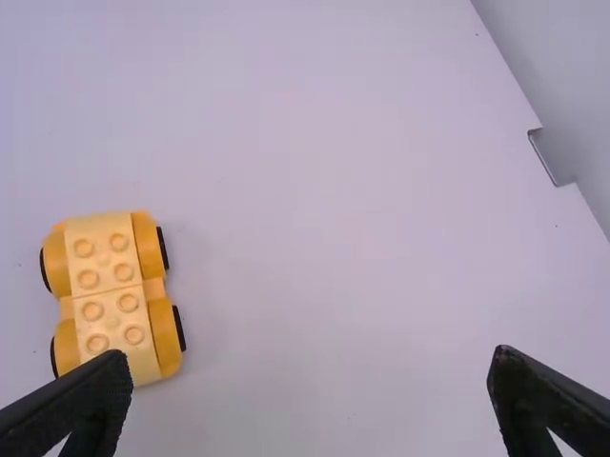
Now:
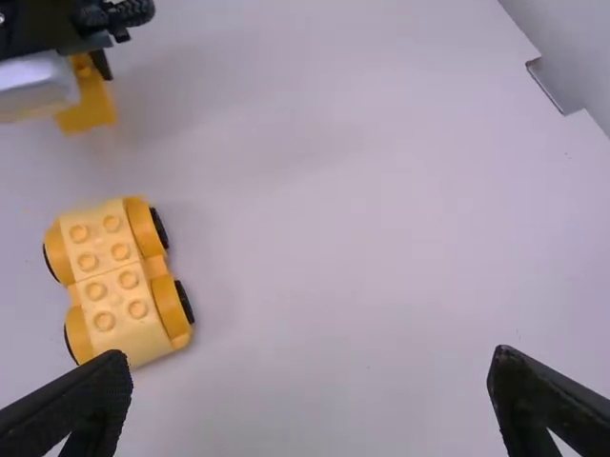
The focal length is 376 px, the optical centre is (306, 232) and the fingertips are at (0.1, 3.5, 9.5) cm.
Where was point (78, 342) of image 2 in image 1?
[65, 359]
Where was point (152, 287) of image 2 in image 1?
[150, 310]
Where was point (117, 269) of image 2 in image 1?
[118, 290]
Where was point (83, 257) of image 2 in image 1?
[84, 273]
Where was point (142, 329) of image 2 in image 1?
[135, 354]
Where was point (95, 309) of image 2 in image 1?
[90, 331]
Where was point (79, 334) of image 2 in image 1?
[68, 350]
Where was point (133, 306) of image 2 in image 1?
[130, 331]
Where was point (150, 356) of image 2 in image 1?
[139, 382]
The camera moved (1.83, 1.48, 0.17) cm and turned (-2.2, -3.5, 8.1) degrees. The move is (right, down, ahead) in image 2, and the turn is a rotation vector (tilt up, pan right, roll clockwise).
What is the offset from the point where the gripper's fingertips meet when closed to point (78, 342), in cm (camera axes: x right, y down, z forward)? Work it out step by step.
Match in image 1: (65, 359)
Lens distortion: small
Corrected for the turn = (65, 359) rotated by (2.2, 3.5, -8.1) degrees = (117, 369)
Parallax in x = 117 - 78 = 39 px
Pixels from centre = 117 - 306 = -189 px
Depth = (focal length * move right - pixels from centre * move ahead) / parallax = (376 * 1.83 - (-189) * 0.17) / 39 = (688.08 - (-32.13)) / 39 = 720.21 / 39 = 18.5 cm
Right of the camera ≈ -11.4 cm
Down from the camera ≈ 5.5 cm
From the fingertips = (right, down, depth) - fingertips = (-11.4, 5.5, 18.5) - (0.1, 3.5, 9.5) = (-11.5, 2.0, 9.0) cm
Between the fingers? no
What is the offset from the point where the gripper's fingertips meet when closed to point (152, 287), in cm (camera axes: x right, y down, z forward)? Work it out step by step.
Match in image 1: (150, 310)
Lens distortion: small
Corrected for the turn = (150, 310) rotated by (2.2, 3.5, -8.1) degrees = (188, 312)
Parallax in x = 188 - 152 = 36 px
Pixels from centre = 188 - 306 = -118 px
Depth = (focal length * move right - pixels from centre * move ahead) / parallax = (376 * 1.83 - (-118) * 0.17) / 36 = (688.08 - (-20.06)) / 36 = 708.14 / 36 = 19.7 cm
Right of the camera = (x - centre x) * depth / focal length = (152 - 306) * 19.7 / 376 = -8.1 cm
Down from the camera = (y - centre y) * depth / focal length = (287 - 232) * 19.7 / 376 = 2.9 cm
From the fingertips = (right, down, depth) - fingertips = (-8.1, 2.9, 19.7) - (0.1, 3.5, 9.5) = (-8.2, -0.6, 10.2) cm
Between the fingers? no
